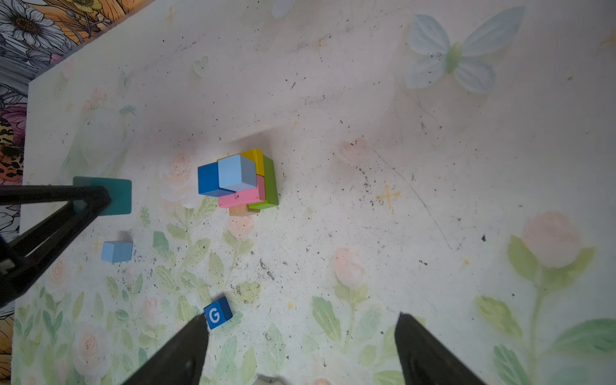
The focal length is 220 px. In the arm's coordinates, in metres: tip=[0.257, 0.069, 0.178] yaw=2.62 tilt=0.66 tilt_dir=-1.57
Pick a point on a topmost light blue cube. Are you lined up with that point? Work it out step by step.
Topmost light blue cube: pixel (236, 167)
Spot straight below the gripper: (353, 263)
Error right in the picture ~ -0.108 m
Error up in the picture ~ 0.099 m
Picture right, in the arm's axes = (cos(yaw), sin(yaw)) = (cos(2.62), sin(2.62)) = (-0.867, 0.498)
Picture up, in the arm's axes = (-sin(yaw), cos(yaw)) = (-0.498, -0.867)
Move = error right * picture right + error up * picture up = -0.108 * (-0.867, 0.498) + 0.099 * (-0.498, -0.867) = (0.044, -0.140) m
Goal = tip + move = (0.257, 0.069) + (0.044, -0.140) = (0.301, -0.071) m
Distance to move = sqrt(0.044**2 + (-0.140)**2) = 0.147 m
Lined up (within 0.02 m)? 0.147 >= 0.02, so no
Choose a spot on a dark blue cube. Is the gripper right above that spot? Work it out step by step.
Dark blue cube: pixel (210, 189)
Spot straight below the gripper: (353, 263)
Error right in the picture ~ -0.143 m
Error up in the picture ~ 0.080 m
Picture right, in the arm's axes = (cos(yaw), sin(yaw)) = (cos(2.62), sin(2.62)) = (-0.867, 0.498)
Picture up, in the arm's axes = (-sin(yaw), cos(yaw)) = (-0.498, -0.867)
Move = error right * picture right + error up * picture up = -0.143 * (-0.867, 0.498) + 0.080 * (-0.498, -0.867) = (0.084, -0.141) m
Goal = tip + move = (0.257, 0.069) + (0.084, -0.141) = (0.341, -0.072) m
Distance to move = sqrt(0.084**2 + (-0.141)**2) = 0.164 m
Lined up (within 0.02 m)? 0.164 >= 0.02, so no
